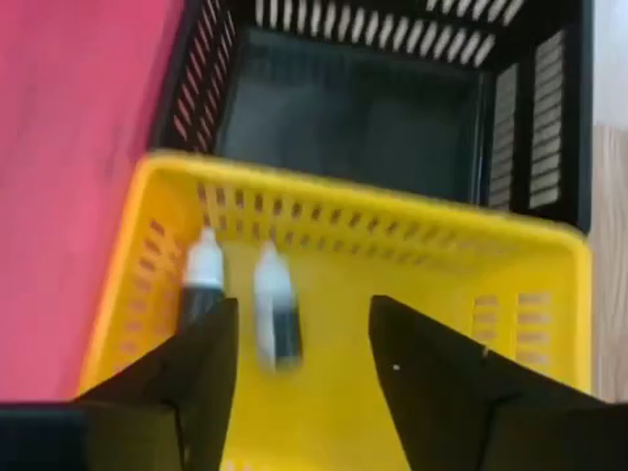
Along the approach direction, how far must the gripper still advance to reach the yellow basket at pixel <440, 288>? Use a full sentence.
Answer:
Moving straight along its axis, the tool tip reaches the level of the yellow basket at pixel <440, 288> after 2.8 inches.
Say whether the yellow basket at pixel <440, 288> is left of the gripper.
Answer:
no
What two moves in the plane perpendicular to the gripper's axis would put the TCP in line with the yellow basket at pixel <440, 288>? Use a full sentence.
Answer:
In the gripper's frame, pointing the fingers straight at the yellow basket at pixel <440, 288> calls for a shift of 2.5 inches right and 1.1 inches down.
